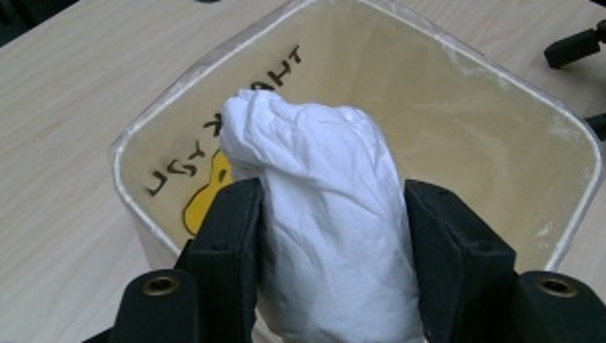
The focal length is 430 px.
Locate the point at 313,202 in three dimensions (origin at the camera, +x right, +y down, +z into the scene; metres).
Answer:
(0.002, 0.007, 0.095)

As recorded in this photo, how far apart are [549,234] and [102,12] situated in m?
0.434

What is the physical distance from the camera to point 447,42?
21.3 centimetres

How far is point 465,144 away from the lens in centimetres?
23.9

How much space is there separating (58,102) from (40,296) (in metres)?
0.170

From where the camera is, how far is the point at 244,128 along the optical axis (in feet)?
0.349

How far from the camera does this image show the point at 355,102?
275 millimetres

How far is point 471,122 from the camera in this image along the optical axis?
0.227 m

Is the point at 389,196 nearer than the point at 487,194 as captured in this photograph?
Yes

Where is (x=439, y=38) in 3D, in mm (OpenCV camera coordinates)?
(66, -64, 214)

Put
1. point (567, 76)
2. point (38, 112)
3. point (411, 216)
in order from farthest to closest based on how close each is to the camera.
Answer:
1. point (567, 76)
2. point (38, 112)
3. point (411, 216)

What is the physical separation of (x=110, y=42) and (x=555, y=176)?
0.383 metres

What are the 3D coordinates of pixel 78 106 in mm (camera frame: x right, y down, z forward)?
(-190, -55, 366)

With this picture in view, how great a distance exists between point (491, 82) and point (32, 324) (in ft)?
0.993

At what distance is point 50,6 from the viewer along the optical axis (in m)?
1.306

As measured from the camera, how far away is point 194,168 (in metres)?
0.221

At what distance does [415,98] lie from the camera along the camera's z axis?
244 millimetres

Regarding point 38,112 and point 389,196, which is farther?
point 38,112

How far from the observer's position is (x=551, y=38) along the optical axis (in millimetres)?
441

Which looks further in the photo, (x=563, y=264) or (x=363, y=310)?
(x=563, y=264)

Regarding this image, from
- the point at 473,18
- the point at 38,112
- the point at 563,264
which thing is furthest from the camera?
the point at 473,18

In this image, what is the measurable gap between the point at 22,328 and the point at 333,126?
270mm

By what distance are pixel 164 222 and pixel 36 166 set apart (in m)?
0.179
